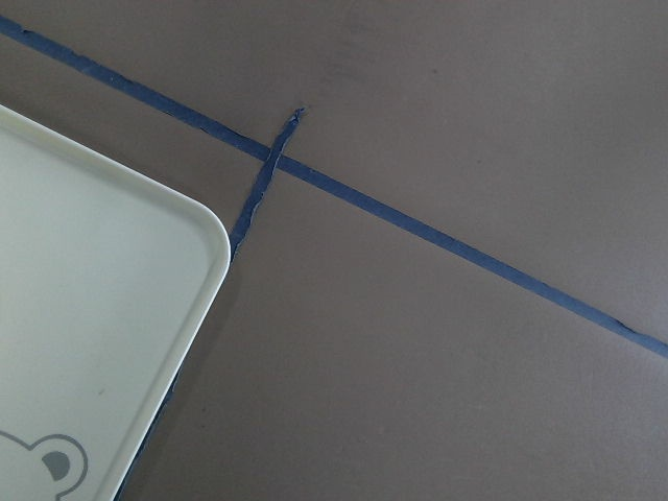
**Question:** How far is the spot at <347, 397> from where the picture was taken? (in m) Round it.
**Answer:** 0.32 m.

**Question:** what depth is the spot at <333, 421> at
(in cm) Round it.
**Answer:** 32 cm.

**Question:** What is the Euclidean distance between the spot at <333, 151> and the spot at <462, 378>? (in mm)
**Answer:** 182 mm.

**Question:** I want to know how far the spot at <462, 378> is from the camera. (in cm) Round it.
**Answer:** 34 cm.

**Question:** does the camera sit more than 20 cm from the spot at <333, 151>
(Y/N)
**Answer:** Y.

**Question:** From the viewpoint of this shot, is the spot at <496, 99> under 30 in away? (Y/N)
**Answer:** Y.

